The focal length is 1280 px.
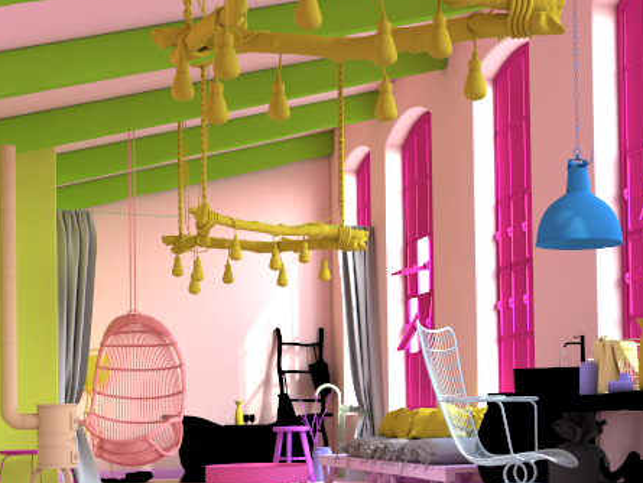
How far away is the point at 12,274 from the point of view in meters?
10.2

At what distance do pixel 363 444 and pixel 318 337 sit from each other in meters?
4.14

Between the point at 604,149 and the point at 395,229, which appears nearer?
the point at 604,149

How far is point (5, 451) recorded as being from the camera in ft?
35.2

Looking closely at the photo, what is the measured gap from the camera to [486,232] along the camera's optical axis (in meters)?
11.0

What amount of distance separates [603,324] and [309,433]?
6.00 meters

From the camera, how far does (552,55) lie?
31.3ft

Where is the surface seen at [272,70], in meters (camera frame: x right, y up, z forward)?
(-0.41, 1.46, 11.38)

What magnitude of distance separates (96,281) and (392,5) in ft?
21.7

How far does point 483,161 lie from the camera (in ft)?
36.4

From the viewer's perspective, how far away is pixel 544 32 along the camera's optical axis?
17.6 ft

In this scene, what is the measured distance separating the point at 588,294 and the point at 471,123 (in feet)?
9.14

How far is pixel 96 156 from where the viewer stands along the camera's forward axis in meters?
13.0

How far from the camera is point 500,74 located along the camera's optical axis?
36.3 ft

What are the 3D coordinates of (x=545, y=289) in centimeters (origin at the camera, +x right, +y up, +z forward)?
(167, -35, 950)

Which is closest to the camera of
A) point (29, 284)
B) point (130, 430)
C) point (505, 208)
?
point (505, 208)

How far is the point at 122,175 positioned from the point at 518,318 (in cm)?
607

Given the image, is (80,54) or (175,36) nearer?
(175,36)

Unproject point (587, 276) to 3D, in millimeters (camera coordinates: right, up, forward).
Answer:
(1848, -238, 8821)

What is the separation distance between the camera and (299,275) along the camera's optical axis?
1557 cm

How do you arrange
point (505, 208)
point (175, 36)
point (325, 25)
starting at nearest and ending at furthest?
point (175, 36), point (325, 25), point (505, 208)

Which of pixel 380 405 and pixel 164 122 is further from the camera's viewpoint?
pixel 380 405

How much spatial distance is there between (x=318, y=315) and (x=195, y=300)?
1471mm
